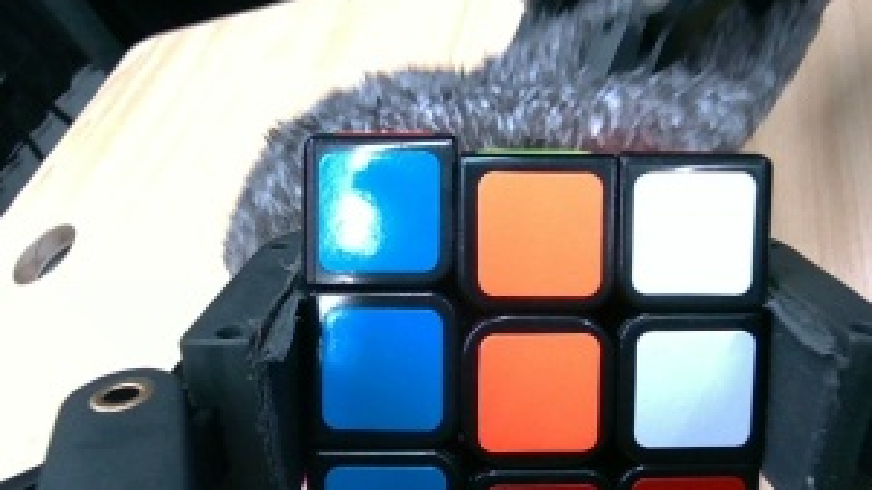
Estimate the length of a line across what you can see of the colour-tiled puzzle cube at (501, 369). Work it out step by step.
True size ≈ 5.9 cm
Opposite edges: (311, 369), (763, 369)
Size in pixels = 763 − 311 = 452 px
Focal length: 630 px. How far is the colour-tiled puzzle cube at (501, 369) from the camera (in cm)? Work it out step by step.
Distance from the camera = focal length × true size ÷ size in pixels = 630 × 5.9 ÷ 452 = 8.2 cm
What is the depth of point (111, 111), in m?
0.511
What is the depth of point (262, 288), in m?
0.085
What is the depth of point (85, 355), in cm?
34.0
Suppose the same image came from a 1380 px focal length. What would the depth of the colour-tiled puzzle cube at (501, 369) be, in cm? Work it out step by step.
Distance from the camera = focal length × true size ÷ size in pixels = 1380 × 5.9 ÷ 452 = 18.0 cm
